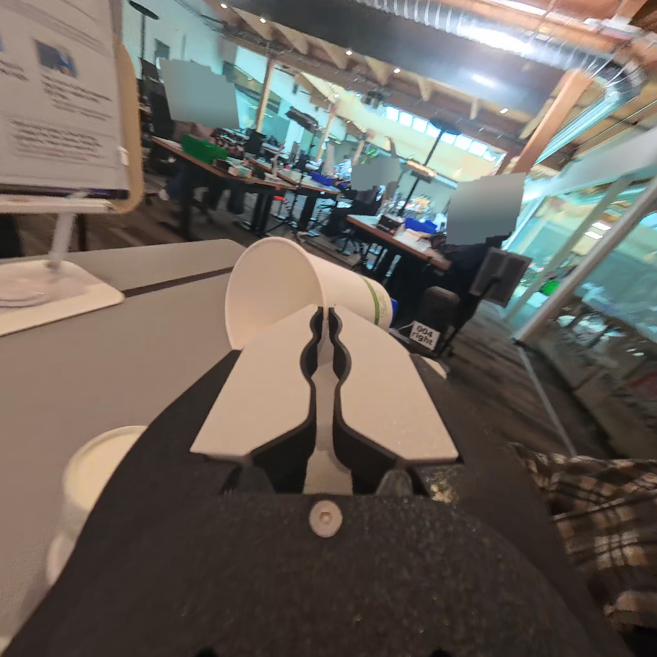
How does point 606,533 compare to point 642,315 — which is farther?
point 642,315

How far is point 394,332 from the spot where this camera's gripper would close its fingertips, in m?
0.285

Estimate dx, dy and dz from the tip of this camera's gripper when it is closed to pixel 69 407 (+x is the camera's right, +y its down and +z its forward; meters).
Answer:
(-0.295, 0.100, 0.172)

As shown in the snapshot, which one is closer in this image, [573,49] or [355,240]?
[573,49]

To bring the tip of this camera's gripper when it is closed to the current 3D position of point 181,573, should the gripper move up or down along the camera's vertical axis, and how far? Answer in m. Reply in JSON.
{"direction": "down", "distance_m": 0.048}

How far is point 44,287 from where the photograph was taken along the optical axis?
17.15 inches

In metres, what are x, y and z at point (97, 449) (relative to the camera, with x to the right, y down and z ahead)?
(-0.165, 0.086, 0.197)

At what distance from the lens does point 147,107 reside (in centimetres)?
352.4

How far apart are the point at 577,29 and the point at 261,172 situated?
3143 mm

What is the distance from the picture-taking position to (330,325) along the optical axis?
12.0 cm

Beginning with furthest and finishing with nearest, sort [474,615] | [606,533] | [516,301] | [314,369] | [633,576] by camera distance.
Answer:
[516,301] > [606,533] > [633,576] > [314,369] > [474,615]

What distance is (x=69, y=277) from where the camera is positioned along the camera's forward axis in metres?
0.486

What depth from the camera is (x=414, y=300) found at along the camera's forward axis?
2.083 metres

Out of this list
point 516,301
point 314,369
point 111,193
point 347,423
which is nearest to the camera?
point 347,423

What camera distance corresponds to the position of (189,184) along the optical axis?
237.0cm

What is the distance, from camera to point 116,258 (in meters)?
0.595

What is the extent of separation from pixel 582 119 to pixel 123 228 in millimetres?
5208

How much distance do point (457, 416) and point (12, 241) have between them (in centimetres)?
152.0

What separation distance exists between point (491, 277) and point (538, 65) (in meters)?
3.224

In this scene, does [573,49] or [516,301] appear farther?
[516,301]

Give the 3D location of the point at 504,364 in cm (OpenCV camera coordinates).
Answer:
(199.6, 40.5, 312.4)

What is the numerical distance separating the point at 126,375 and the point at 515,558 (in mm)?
451

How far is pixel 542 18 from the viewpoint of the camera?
251.0 centimetres

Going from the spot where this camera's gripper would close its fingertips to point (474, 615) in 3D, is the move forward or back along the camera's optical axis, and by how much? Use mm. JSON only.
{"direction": "back", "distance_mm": 104}

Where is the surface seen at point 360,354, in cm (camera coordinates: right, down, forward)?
(1.1, 0.9, 9.4)

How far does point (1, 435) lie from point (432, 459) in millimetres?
409

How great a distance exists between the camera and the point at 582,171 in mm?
4747
